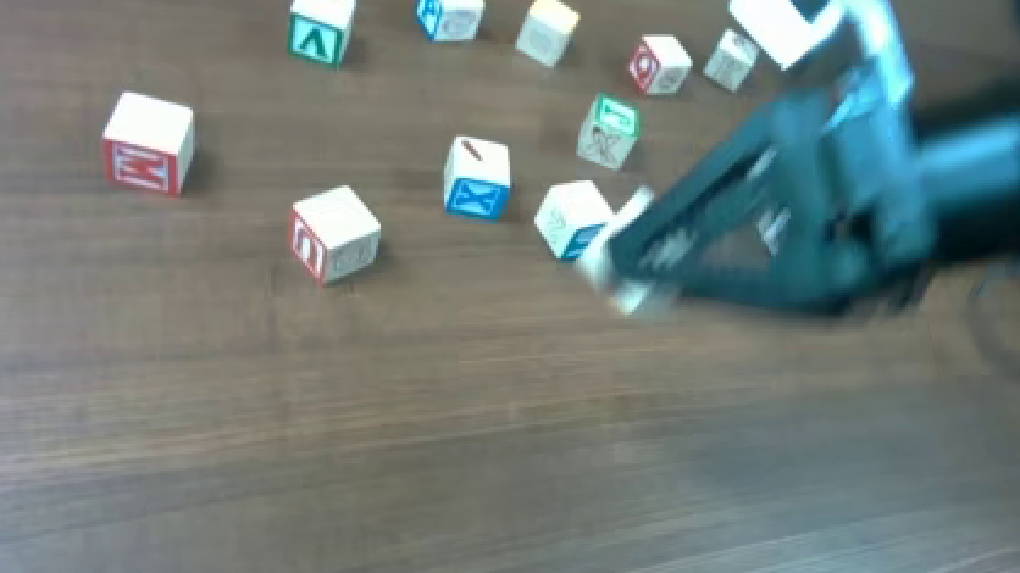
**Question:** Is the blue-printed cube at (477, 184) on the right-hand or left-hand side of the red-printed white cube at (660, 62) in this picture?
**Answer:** left

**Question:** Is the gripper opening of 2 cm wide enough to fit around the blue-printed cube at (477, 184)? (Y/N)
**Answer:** N

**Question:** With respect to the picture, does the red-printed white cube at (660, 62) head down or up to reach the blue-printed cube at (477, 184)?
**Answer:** down

